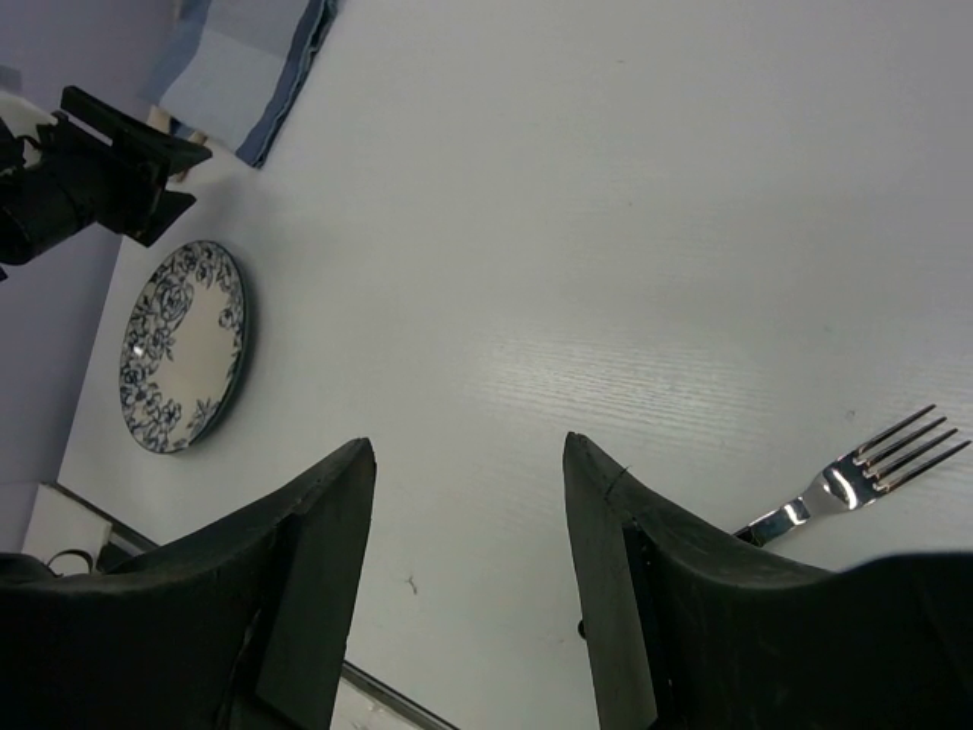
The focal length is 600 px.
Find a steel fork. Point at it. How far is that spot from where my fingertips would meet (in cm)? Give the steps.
Where the fingertips would meet: pixel (468, 447), depth ≈ 14.9 cm
Steel fork: pixel (859, 478), depth ≈ 28.1 cm
Ahead = object depth − fingertip depth = 28.1 − 14.9 = 13.2 cm
Right of the fingertips ≈ 18.0 cm
Down from the fingertips ≈ 3.2 cm
Straight-line distance = √(ahead² + right² + down²) = √(13.2² + 18.0² + 3.2²) = 22.5 cm
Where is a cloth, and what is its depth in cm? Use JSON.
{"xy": [234, 64], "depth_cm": 64.2}
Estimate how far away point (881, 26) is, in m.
0.309
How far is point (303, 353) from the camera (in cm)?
51.8
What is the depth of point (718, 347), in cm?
32.8
